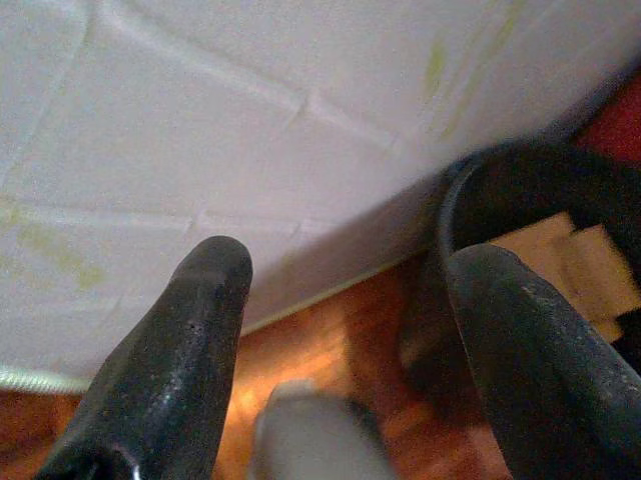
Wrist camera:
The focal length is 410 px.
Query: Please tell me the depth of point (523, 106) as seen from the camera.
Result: 12.5 inches.
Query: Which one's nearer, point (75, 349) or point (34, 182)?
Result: Point (34, 182).
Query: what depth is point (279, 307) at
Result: 19.5 inches.
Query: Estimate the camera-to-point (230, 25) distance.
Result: 5.5 inches.
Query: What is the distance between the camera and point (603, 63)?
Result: 12.5 inches.
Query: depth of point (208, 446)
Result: 2.7 inches.
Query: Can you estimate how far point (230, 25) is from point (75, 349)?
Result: 11.0 inches.
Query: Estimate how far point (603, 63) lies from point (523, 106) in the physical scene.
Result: 2.9 inches.
